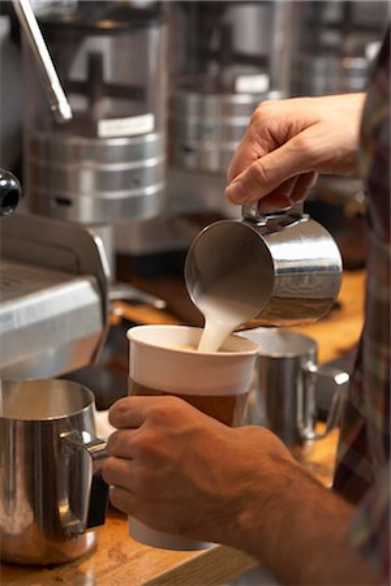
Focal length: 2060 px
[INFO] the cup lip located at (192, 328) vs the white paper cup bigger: the white paper cup
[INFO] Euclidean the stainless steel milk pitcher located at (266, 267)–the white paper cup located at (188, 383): 0.1 m
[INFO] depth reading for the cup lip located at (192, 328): 1.4 m
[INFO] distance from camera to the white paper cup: 1.3 m
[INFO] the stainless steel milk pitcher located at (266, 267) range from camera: 1.4 m
